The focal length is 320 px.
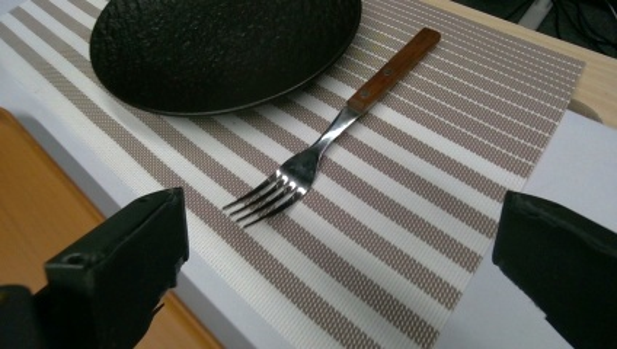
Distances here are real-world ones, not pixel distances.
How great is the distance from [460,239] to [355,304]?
6.7cm

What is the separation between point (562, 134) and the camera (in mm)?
197

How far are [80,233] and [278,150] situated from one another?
0.415 ft

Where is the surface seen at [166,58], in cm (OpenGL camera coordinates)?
(-10.9, 8.9, -24.3)

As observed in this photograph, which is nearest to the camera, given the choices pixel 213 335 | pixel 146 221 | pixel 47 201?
pixel 146 221

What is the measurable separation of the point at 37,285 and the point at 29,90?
0.168 metres

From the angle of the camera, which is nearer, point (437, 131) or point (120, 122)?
point (437, 131)

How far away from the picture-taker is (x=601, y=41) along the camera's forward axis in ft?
3.798

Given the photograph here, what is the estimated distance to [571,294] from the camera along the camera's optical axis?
0.068 meters

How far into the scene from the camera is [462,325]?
5.93 inches

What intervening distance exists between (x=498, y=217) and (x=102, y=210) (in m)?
0.234

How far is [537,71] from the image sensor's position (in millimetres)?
232

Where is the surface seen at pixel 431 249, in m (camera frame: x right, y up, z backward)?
(0.066, -0.040, -0.169)

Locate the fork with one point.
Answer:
[342,124]

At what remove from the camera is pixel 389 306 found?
6.18 inches

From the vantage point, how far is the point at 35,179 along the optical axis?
20.5 cm

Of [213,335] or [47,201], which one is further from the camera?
[47,201]

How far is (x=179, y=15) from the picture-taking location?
0.270m
